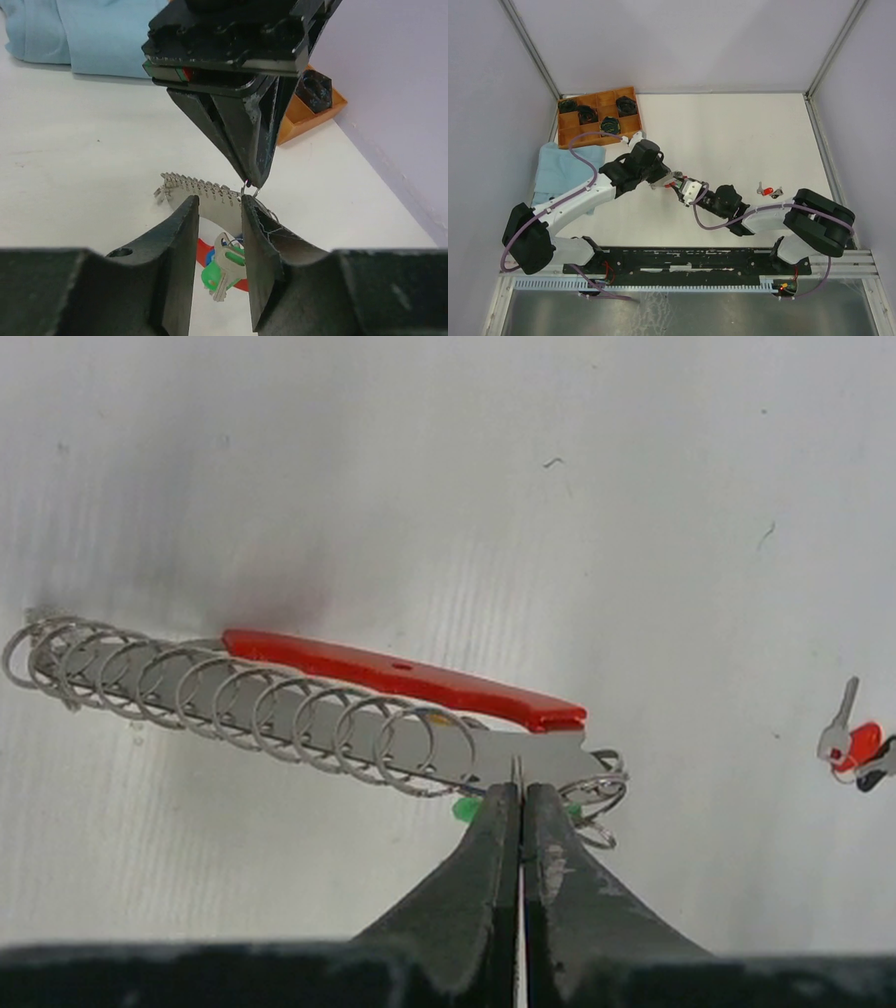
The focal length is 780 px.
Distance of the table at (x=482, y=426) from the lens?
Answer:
About 28.5 cm.
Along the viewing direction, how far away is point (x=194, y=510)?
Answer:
About 24.5 cm.
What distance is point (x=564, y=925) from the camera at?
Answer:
About 8.0 cm.
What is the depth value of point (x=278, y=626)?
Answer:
About 26.3 cm.
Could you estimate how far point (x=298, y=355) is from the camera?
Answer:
About 25.0 cm.
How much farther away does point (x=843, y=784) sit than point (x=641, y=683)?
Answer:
About 10.2 cm.
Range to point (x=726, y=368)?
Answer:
About 33.7 cm.
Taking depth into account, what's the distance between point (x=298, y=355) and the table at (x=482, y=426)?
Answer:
About 6.9 cm.
